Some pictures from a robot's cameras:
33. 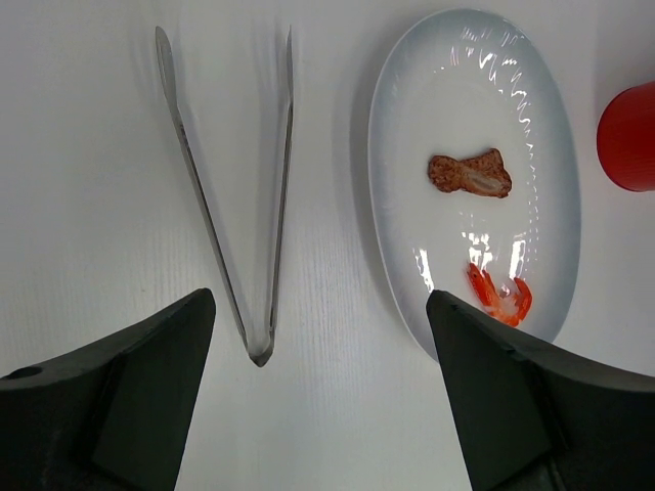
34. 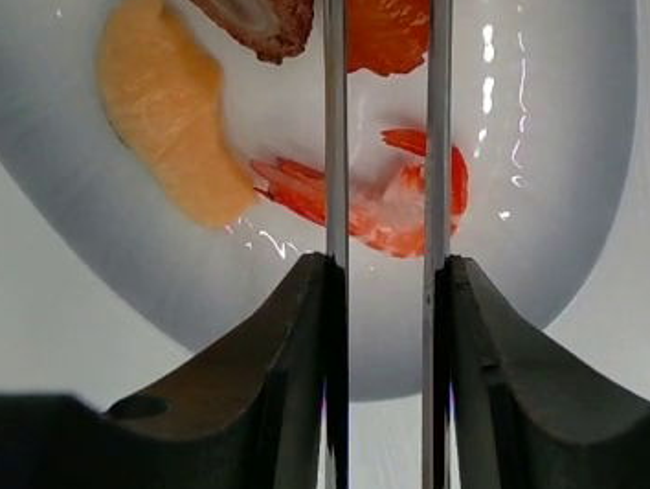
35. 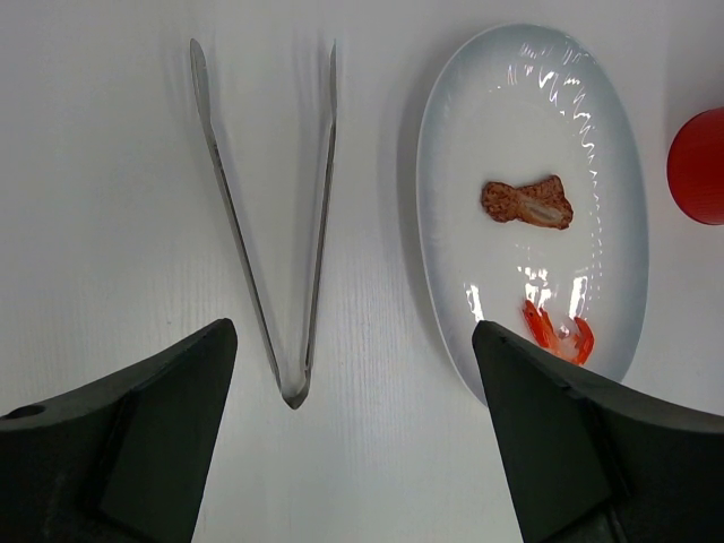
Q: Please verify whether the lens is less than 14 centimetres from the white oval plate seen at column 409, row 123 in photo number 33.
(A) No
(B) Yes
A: (A) No
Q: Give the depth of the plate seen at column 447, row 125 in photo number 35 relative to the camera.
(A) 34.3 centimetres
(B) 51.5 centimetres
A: (A) 34.3 centimetres
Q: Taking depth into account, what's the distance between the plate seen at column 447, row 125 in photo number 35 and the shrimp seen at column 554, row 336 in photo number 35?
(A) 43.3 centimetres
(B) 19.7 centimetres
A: (B) 19.7 centimetres
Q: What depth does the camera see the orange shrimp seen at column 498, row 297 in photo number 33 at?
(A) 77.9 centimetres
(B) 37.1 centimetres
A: (B) 37.1 centimetres
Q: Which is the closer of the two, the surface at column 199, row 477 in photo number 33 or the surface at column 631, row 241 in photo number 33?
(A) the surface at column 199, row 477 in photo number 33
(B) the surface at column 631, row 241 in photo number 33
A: (A) the surface at column 199, row 477 in photo number 33
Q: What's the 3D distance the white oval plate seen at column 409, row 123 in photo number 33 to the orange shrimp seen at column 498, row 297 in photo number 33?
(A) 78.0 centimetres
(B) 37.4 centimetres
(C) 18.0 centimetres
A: (C) 18.0 centimetres
